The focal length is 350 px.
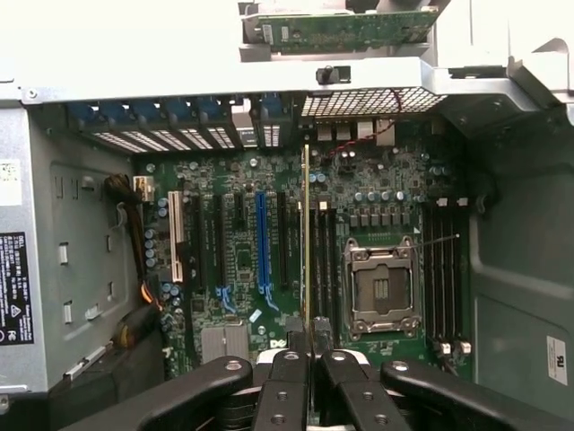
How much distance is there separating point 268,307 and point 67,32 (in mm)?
345

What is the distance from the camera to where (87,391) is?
219 millimetres

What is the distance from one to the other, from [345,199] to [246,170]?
0.102 m

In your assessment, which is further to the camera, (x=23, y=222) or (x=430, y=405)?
(x=23, y=222)

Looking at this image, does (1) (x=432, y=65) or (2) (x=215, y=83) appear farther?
(1) (x=432, y=65)

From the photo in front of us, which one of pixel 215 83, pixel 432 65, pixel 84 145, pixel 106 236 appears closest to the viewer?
pixel 215 83

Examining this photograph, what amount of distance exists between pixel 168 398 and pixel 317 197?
0.276m

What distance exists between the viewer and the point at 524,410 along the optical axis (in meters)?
0.081

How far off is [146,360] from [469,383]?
0.264 m

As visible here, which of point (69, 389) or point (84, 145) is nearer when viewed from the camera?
point (69, 389)

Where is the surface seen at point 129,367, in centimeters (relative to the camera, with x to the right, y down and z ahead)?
(-11.5, 10.8, 25.7)

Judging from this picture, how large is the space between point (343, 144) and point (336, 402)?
11.13 inches

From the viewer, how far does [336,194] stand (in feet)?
1.145

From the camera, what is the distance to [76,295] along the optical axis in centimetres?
23.7

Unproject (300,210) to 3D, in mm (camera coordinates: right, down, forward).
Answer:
(13, -9, 341)

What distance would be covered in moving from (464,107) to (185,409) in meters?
0.278

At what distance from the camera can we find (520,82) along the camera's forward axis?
21.3 cm

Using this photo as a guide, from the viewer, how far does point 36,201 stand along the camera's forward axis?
0.201 metres

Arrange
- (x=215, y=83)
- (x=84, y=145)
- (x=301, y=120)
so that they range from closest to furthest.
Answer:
(x=215, y=83), (x=84, y=145), (x=301, y=120)

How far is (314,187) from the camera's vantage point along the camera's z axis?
0.348 meters

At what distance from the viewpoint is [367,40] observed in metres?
0.324

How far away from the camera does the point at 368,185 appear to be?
350 millimetres

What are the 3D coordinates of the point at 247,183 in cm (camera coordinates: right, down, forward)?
(-3.7, -3.6, 34.6)
